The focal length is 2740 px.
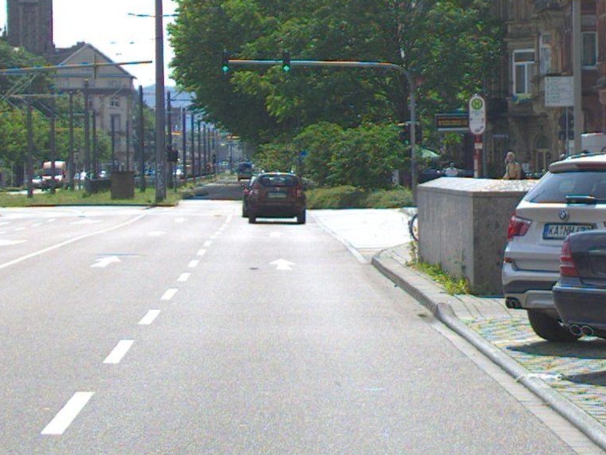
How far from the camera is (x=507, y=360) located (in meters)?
22.0

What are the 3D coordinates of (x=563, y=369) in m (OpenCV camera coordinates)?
(1.96, 1.06, 20.60)

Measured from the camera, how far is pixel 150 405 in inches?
684

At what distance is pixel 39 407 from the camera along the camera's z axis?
1723cm

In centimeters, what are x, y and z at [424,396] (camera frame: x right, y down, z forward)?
(81, 112, 1835)

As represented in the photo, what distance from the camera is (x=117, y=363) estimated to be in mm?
21393

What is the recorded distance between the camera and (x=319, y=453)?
47.8ft

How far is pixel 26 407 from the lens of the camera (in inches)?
678

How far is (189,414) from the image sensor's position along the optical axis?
16.8m

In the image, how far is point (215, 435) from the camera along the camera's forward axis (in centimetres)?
1547

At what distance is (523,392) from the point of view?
18763 millimetres

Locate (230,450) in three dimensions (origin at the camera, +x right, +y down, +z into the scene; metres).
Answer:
(-0.39, 1.18, 14.62)
